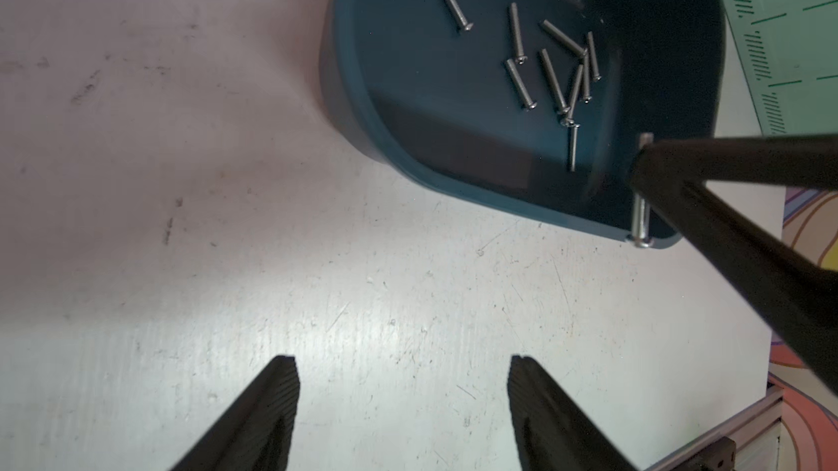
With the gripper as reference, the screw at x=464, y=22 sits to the right.
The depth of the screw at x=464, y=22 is 19 cm.
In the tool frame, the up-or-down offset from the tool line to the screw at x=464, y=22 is 8 cm up.
